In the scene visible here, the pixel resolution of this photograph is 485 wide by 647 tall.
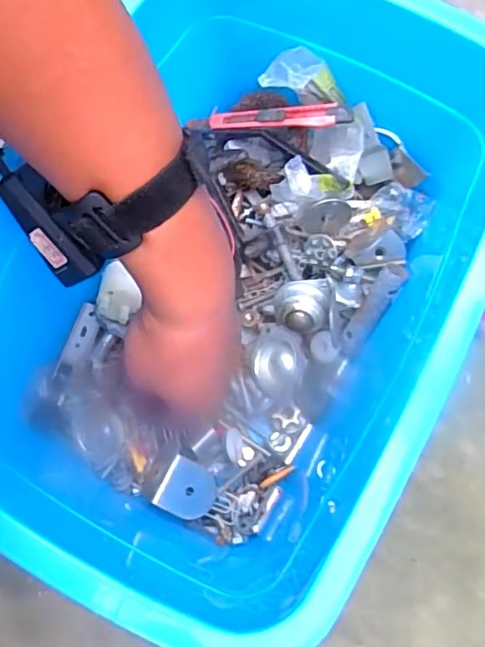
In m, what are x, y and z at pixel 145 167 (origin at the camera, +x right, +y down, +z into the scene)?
(-0.044, -0.071, 0.254)

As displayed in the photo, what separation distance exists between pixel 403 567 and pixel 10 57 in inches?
17.75

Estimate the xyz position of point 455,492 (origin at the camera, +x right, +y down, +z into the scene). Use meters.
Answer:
(0.176, 0.140, 0.492)

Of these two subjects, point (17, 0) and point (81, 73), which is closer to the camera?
point (17, 0)

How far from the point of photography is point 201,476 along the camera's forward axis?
452mm

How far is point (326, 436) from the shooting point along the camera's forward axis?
47.8cm

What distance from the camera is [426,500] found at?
1.609ft

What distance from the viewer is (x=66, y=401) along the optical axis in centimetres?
48.5

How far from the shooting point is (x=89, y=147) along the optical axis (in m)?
0.237

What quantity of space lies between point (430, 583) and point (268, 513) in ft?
0.452

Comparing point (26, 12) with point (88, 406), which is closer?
point (26, 12)

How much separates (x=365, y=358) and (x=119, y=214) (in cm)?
28.6

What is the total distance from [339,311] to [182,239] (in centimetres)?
23.2

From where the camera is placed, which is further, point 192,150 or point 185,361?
point 185,361

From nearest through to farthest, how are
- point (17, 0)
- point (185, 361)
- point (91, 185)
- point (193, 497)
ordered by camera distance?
point (17, 0) → point (91, 185) → point (185, 361) → point (193, 497)

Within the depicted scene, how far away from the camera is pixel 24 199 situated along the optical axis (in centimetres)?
29.3

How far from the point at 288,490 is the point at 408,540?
0.106 m

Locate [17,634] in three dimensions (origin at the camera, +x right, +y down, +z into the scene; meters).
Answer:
(-0.182, 0.249, 0.463)

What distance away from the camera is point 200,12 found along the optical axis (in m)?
0.410

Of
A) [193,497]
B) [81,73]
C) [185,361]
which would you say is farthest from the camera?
[193,497]

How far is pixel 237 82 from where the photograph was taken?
1.584 ft

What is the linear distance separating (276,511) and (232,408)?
0.087 m

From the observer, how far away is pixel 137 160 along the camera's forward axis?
0.250 metres
